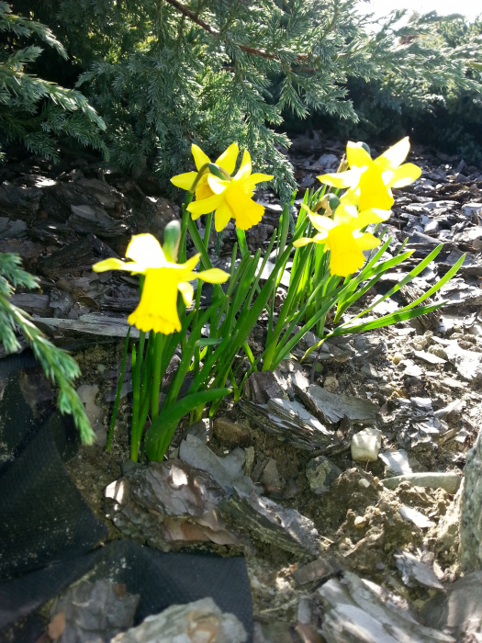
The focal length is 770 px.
Which would the camera see as farther away: the green stem at <117, 392> or the yellow daffodil at <160, 284>?

It's the green stem.

Between the green stem at <117, 392> and the yellow daffodil at <160, 284>, what's the distance in cm?

Around 12.0 centimetres, point to point.

